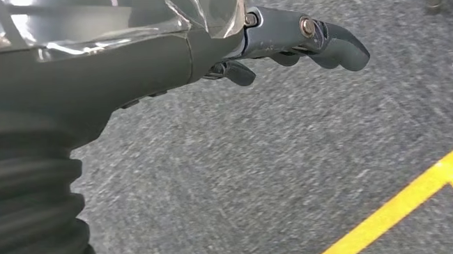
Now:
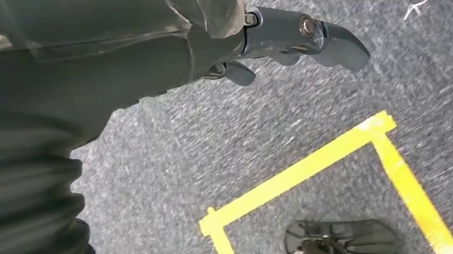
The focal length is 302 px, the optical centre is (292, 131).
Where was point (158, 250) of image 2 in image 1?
out of view
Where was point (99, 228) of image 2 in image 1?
out of view
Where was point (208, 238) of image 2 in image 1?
out of view
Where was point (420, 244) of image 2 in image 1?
out of view
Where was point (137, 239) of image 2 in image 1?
out of view
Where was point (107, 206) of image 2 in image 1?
out of view
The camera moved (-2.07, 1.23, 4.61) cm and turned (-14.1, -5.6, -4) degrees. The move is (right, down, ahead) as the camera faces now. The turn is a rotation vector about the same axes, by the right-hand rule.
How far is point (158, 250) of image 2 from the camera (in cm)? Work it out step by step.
In image 1: out of view, so can't triangulate
Estimated depth: about 77.3 cm
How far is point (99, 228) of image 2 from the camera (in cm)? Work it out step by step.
In image 1: out of view, so can't triangulate
Estimated depth: about 85.2 cm
